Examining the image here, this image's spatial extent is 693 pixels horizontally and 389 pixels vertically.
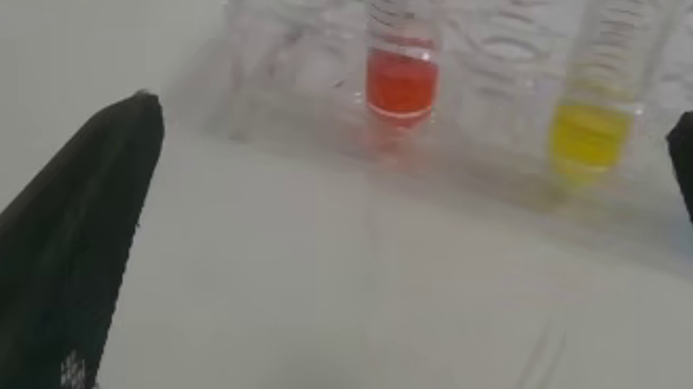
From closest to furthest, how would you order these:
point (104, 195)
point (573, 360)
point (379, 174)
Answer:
point (104, 195)
point (573, 360)
point (379, 174)

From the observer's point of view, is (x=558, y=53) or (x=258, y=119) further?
(x=558, y=53)

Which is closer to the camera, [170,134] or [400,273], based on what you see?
[400,273]

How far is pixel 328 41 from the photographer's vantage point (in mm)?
337

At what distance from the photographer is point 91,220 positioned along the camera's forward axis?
0.307 feet

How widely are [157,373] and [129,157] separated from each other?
0.138 m

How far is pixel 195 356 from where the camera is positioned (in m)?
0.229

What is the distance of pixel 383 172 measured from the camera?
286 millimetres

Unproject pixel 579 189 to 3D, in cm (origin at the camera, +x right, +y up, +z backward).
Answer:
(9.6, 0.2, -27.9)

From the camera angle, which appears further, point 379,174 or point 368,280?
point 379,174

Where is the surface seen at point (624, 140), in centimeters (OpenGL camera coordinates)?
(9.8, 1.9, -23.9)

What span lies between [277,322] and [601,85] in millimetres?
136

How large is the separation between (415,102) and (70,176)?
189 mm

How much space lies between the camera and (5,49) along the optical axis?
333mm

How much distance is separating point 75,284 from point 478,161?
0.221 metres

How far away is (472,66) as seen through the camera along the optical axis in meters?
0.302

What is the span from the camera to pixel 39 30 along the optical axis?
13.54 inches

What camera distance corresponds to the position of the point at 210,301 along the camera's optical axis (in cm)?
24.3

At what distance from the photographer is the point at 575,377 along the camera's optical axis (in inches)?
8.97

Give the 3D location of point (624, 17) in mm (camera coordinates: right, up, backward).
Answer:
(88, 56, -212)

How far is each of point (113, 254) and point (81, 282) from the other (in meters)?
0.011

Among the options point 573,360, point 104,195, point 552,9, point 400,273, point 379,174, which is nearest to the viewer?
point 104,195

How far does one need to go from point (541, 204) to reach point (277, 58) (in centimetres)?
14.4
